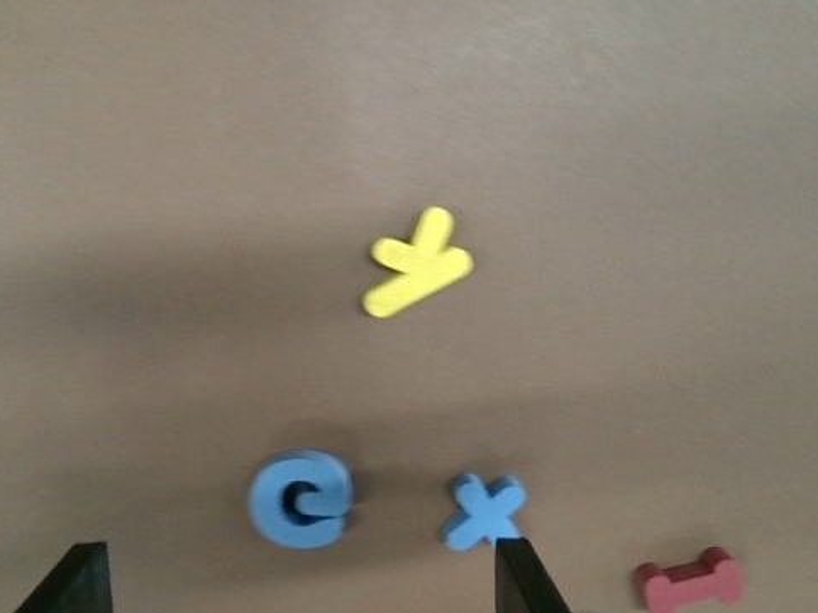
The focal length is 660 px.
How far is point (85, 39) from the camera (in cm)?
18.6
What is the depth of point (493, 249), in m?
0.20
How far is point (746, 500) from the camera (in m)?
0.22
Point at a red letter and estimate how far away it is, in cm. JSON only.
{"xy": [690, 581], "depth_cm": 21.7}
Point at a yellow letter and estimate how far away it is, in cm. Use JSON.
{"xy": [417, 261], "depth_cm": 19.3}
